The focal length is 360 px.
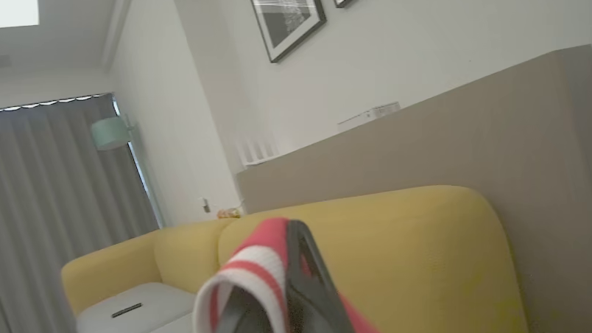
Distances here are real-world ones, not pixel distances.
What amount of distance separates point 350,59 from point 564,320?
1.143 metres

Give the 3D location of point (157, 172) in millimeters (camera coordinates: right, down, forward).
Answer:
(-1224, 55, 3146)

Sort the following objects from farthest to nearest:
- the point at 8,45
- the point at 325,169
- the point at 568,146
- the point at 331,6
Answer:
the point at 8,45 > the point at 331,6 > the point at 325,169 > the point at 568,146

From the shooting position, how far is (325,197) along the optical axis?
141.3cm

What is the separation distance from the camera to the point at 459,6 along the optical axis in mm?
1144

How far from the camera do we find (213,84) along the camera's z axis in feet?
6.698

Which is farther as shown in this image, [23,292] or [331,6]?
[23,292]

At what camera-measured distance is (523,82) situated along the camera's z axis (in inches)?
31.53

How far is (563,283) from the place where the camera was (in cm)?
81.4

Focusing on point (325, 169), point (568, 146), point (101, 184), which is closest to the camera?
point (568, 146)

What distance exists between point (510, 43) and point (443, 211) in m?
0.596

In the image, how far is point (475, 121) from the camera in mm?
898

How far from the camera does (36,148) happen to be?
320.0cm

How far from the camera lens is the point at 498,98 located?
849mm

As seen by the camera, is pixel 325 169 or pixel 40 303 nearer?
pixel 325 169

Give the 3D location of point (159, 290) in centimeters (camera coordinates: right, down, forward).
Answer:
(-83.5, 75.8, 210.2)

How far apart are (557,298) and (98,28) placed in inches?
135.71

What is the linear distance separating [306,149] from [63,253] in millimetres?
2893

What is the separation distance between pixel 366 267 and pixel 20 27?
3.102 meters

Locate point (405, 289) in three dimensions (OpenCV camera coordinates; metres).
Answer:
(0.237, 0.268, 0.768)

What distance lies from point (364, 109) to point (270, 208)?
65.2 centimetres

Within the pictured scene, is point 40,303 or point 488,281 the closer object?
point 488,281

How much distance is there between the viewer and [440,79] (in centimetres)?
124.4
